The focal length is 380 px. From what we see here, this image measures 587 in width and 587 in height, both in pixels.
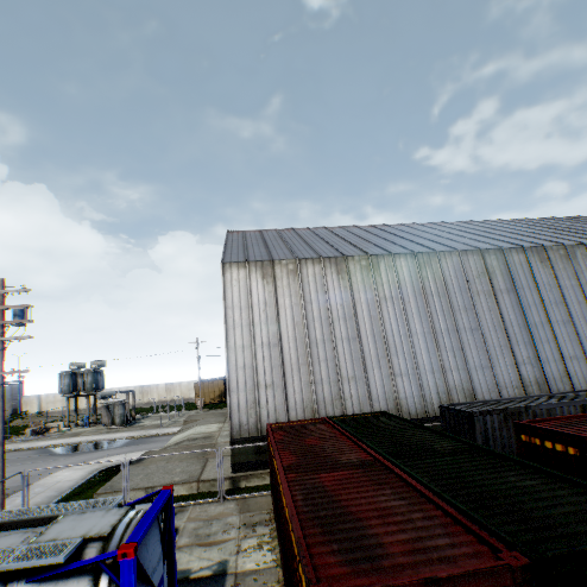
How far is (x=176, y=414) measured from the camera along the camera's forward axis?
48212mm

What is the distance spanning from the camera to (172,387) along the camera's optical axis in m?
62.8

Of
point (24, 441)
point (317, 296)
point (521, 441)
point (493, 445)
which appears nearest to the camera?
point (521, 441)

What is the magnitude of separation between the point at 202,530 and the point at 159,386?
5391 cm

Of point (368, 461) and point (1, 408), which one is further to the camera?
point (1, 408)

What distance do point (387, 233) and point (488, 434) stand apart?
1937 cm

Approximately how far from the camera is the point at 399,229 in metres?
32.2

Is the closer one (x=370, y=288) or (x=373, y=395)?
(x=373, y=395)

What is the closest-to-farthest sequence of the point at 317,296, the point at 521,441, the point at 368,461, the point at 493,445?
the point at 368,461 < the point at 521,441 < the point at 493,445 < the point at 317,296

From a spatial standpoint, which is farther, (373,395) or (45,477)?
(45,477)

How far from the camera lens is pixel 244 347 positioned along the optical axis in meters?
20.0

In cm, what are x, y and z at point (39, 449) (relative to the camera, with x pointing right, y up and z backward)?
(-2186, -1353, -3221)

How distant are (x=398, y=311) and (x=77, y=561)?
61.7 feet

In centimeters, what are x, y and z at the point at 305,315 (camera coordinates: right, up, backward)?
(69, -127, -2103)

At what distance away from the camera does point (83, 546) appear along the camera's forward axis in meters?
5.99

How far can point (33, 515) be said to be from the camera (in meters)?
7.28

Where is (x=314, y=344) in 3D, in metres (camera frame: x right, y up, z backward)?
(1.12, -2.78, -20.41)

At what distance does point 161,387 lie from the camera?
62.6m

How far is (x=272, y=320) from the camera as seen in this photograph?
20.8 m

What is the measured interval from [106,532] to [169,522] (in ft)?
7.03

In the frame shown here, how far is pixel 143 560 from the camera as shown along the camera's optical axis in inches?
244

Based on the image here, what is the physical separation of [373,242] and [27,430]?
3935 centimetres

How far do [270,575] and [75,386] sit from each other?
4270 cm
